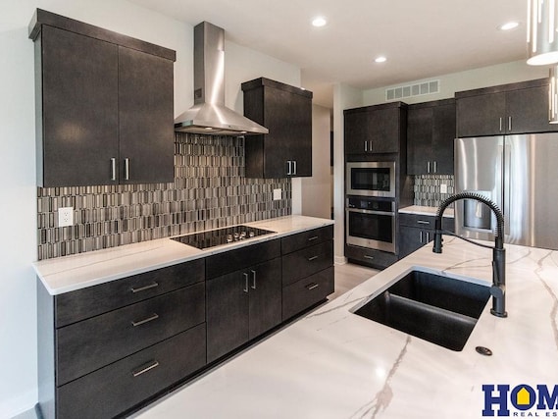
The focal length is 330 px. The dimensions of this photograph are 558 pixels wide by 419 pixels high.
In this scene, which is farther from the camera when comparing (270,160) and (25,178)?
(270,160)

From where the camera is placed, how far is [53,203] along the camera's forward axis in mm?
2203

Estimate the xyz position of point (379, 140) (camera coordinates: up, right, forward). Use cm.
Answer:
(96, 141, 459)

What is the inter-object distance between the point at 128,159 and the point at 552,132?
386 cm

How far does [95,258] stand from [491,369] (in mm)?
2198

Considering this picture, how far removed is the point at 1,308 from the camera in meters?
2.03

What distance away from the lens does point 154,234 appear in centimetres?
274

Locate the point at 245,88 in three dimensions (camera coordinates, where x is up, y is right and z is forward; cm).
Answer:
(122, -33, 335)

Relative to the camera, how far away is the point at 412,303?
1502mm

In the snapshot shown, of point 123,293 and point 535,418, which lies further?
point 123,293

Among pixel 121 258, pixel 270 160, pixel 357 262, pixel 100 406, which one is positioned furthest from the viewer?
pixel 357 262

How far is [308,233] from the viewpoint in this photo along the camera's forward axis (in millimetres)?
3242

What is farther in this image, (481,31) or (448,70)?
(448,70)

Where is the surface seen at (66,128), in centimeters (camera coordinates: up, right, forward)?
(47, -124, 197)

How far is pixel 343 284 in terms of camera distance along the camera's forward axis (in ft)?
13.9

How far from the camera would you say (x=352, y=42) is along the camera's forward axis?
3.32 metres

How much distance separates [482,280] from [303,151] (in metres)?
2.46

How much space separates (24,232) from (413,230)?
4.03 meters

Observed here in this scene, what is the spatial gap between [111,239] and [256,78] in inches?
86.6

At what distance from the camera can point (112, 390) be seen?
188cm

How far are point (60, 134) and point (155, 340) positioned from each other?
1.34 metres

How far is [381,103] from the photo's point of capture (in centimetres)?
479

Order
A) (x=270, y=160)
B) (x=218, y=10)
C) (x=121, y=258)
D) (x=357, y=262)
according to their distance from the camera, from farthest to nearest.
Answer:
(x=357, y=262)
(x=270, y=160)
(x=218, y=10)
(x=121, y=258)
